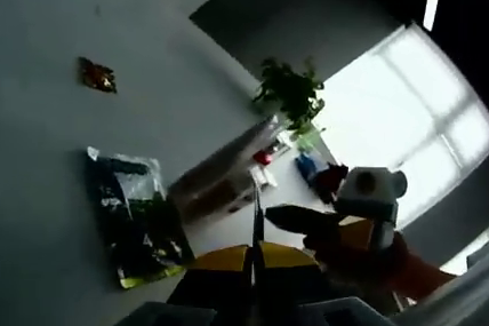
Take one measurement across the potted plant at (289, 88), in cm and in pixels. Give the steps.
Real span: about 31.6 cm
Opposite edges: (289, 65), (289, 129)
Apparent span = 129 - 65 = 64 px
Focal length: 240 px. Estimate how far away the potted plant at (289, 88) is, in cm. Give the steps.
Distance from the camera = focal length * real span / apparent span = 240 * 31.6 / 64 = 118.5 cm
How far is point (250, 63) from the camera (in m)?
3.059
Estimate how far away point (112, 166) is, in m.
0.260
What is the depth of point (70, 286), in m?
0.131
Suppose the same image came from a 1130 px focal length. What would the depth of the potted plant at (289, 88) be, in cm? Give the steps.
Distance from the camera = focal length * real span / apparent span = 1130 * 31.6 / 64 = 557.9 cm
